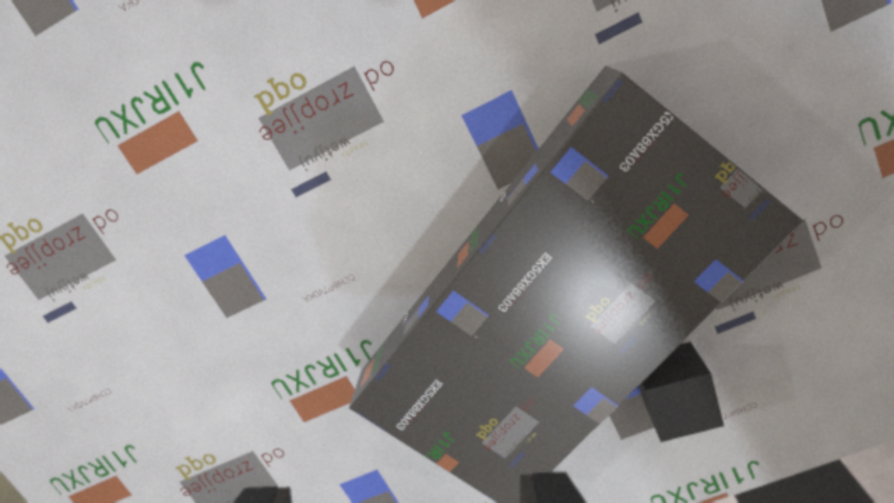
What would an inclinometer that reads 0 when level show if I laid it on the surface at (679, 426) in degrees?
0
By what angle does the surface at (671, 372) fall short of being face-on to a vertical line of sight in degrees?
90
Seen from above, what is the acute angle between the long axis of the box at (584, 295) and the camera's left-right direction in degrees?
54
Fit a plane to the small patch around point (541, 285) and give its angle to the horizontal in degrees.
0
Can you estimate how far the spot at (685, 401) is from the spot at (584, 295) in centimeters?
7
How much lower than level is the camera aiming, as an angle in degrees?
70
